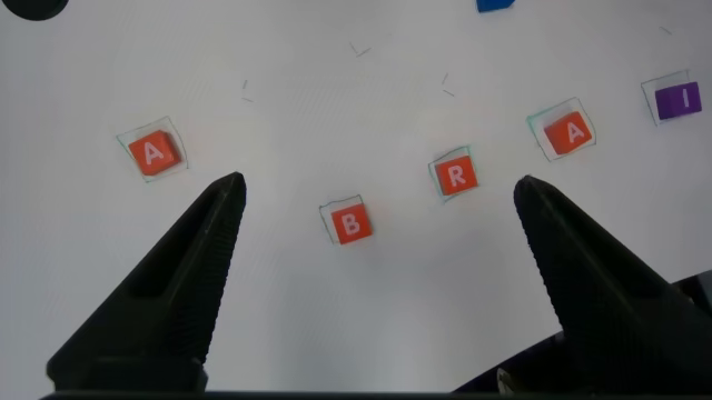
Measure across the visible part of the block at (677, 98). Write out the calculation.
True size: about 3.0 cm
Edges: (675, 85), (681, 116)
Size in the image = sqrt((681 - 675)^2 + (116 - 85)^2) = 32 px
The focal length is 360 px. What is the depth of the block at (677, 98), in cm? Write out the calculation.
Depth = focal length * true size / size in the image = 360 * 3.0 / 32 = 33.8 cm
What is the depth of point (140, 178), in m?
0.318
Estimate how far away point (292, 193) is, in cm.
32.8
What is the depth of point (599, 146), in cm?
34.8
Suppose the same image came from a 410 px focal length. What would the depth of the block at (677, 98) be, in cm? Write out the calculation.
Depth = focal length * true size / size in the image = 410 * 3.0 / 32 = 38.4 cm
